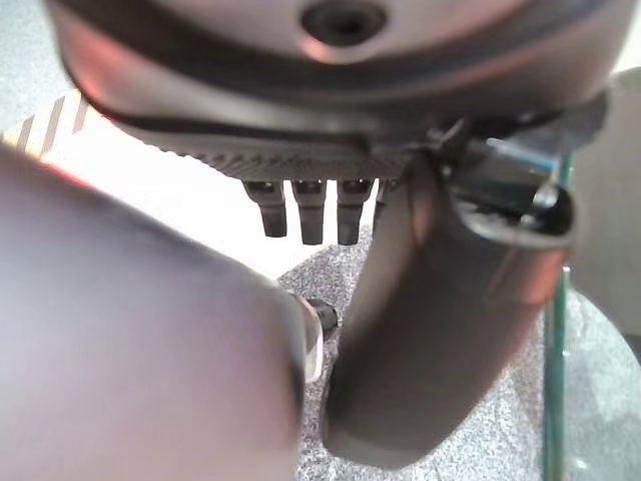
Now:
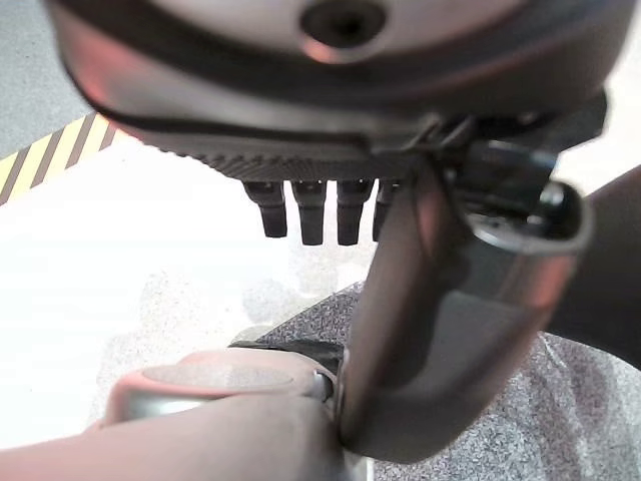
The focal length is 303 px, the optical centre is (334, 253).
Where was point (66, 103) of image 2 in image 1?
[33, 91]
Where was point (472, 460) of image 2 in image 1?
hidden
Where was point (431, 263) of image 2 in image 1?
on the gripper
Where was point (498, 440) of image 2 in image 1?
hidden
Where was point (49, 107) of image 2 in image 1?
[17, 96]
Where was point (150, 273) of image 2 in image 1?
hidden
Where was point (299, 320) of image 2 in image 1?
[281, 281]
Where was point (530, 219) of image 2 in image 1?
on the gripper
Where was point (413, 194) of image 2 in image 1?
on the gripper
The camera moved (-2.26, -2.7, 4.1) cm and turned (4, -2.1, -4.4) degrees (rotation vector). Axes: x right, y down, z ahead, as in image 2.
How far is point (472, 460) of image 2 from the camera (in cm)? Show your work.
In image 1: hidden, so can't triangulate
Depth by eye ≈ 45.6 cm
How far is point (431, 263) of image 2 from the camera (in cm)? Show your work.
In image 1: it moves with the camera, so can't triangulate
Depth by eye ≈ 6.1 cm
